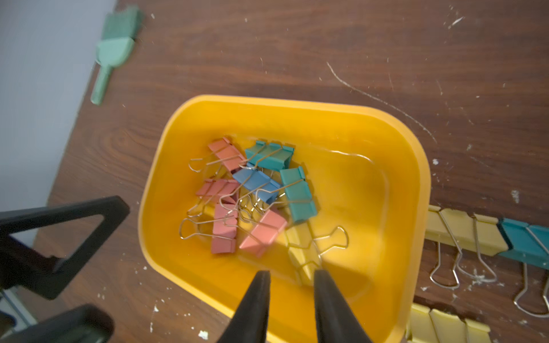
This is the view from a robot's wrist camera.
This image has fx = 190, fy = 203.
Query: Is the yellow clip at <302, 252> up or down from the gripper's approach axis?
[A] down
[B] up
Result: [A] down
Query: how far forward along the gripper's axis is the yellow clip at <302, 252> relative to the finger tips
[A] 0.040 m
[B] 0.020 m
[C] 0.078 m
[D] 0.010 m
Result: [C] 0.078 m
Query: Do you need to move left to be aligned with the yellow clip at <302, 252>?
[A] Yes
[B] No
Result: [B] No
